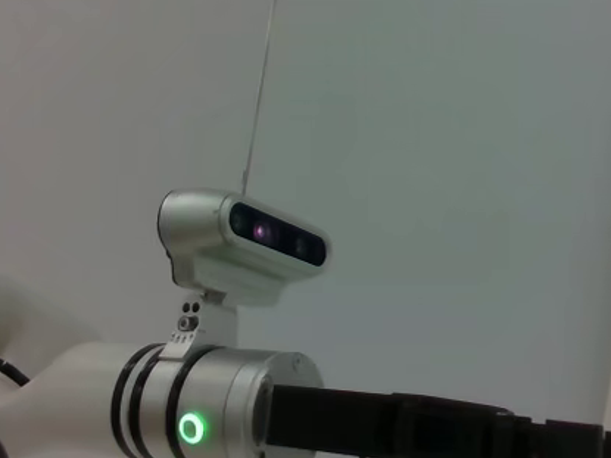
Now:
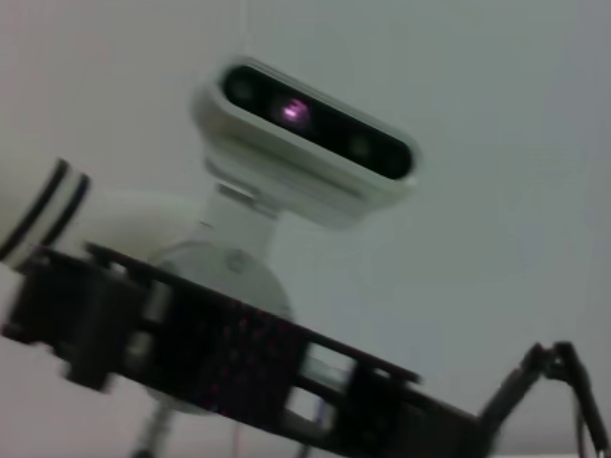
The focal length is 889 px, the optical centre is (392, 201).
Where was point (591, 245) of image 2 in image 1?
[555, 327]
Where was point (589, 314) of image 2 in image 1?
[549, 394]
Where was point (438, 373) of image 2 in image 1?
hidden
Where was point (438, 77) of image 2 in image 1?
[427, 152]
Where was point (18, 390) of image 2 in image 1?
out of view
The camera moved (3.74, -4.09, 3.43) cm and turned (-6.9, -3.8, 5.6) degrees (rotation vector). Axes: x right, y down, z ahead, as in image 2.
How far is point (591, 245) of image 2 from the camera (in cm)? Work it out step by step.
Match in image 1: (555, 327)
Lens distortion: small
With the camera's turn undone = (555, 327) rotated by (6.9, 3.8, -5.6) degrees = (621, 201)
Shift in y = 201 - 245 = -44 px
Pixels from centre = 201 - 201 = 0 px
Depth = (focal length * move down - pixels from centre * move ahead) / shift = (889 * (-4.09) - 0 * 3.43) / (-44) = (-3636.01 - 0) / (-44) = -3636.01 / (-44) = 82.6 cm
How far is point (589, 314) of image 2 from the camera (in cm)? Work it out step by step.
Match in image 1: (549, 394)
Lens distortion: small
With the camera's turn undone = (549, 394) rotated by (6.9, 3.8, -5.6) degrees = (620, 267)
Shift in y = 267 - 314 = -47 px
Pixels from centre = 267 - 201 = 66 px
Depth = (focal length * move down - pixels from centre * move ahead) / shift = (889 * (-4.09) - 66 * 3.43) / (-47) = (-3636.01 - 226.38) / (-47) = -3862.39 / (-47) = 82.2 cm
